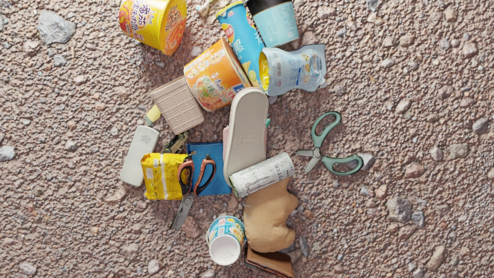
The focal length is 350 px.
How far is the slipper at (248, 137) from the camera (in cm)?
82.0
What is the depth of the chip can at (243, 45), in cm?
82.5
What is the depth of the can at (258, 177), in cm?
81.7
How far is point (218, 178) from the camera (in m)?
0.85
